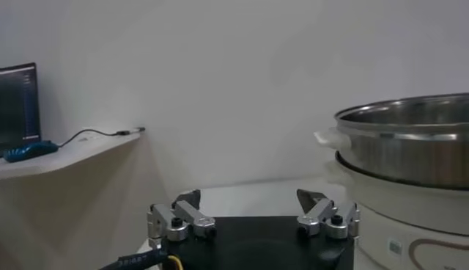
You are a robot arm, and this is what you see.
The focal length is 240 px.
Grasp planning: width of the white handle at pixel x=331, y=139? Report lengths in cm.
about 4.3 centimetres
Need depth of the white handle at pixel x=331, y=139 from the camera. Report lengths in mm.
about 370 millimetres
